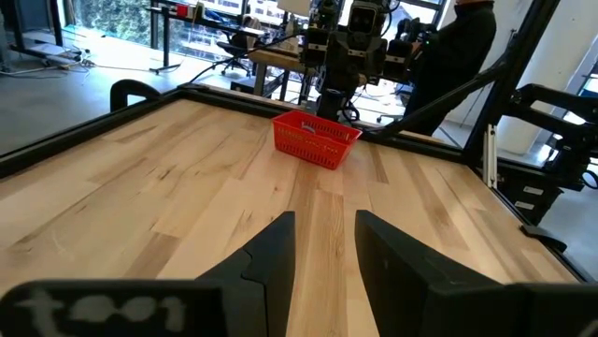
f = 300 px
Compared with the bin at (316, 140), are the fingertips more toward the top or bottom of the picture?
The fingertips are closer to the bottom edge than the bin at (316, 140).
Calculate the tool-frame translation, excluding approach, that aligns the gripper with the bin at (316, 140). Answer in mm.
Shift 15 millimeters right and 75 millimeters down.
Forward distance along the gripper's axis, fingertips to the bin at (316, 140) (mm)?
422 millimeters along the approach axis.
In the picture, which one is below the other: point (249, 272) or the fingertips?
Point (249, 272) appears below the fingertips in the picture.
